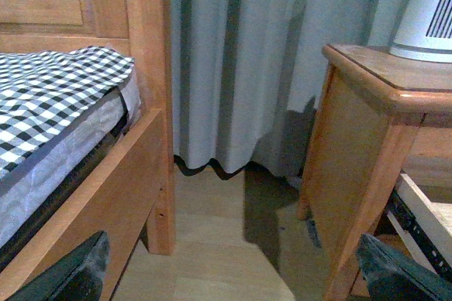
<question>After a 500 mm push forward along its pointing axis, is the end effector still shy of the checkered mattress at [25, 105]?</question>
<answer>No.</answer>
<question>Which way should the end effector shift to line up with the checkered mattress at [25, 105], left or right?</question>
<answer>Left for the checkered mattress at [25, 105].</answer>
